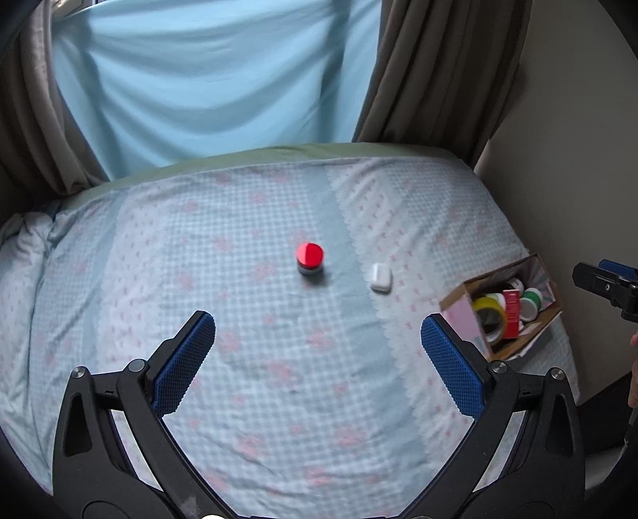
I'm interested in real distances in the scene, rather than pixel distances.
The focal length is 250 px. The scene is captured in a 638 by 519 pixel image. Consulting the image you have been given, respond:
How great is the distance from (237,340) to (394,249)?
0.383m

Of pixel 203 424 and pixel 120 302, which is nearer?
pixel 203 424

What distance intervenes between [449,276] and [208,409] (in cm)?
56.2

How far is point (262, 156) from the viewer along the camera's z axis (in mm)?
682

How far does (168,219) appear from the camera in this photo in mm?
524

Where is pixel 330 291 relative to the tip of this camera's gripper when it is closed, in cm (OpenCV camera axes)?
(2.1, 5.7, 34.3)

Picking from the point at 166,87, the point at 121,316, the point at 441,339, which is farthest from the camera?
the point at 166,87

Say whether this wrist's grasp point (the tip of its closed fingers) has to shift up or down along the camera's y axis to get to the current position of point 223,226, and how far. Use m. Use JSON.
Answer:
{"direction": "up", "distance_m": 0.074}

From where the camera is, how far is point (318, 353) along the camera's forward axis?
401 millimetres

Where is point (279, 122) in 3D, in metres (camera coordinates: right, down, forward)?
(-0.159, -0.477, 0.872)

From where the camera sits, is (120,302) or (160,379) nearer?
(160,379)

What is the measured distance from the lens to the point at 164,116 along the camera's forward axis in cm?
69.3

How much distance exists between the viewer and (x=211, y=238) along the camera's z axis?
50.9 cm

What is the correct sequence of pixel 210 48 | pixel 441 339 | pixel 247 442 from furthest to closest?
pixel 210 48, pixel 247 442, pixel 441 339

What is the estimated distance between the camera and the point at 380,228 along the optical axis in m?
0.572

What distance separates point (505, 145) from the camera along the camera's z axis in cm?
73.0

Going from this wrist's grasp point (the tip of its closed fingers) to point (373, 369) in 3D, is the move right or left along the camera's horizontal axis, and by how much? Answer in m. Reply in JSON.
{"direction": "right", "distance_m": 0.095}

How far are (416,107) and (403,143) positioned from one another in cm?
15.0

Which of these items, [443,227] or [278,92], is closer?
[443,227]

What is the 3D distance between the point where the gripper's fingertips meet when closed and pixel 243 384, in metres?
0.328

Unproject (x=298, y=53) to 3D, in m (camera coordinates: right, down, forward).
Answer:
(-0.076, -0.659, 0.661)

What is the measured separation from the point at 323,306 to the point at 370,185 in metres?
0.364

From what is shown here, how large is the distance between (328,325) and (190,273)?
0.980 feet

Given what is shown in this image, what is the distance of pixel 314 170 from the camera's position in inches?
25.91

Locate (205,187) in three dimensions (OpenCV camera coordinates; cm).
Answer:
(-30.4, -15.1, 59.2)

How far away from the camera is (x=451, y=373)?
7.6 cm

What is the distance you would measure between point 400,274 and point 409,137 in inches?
24.35
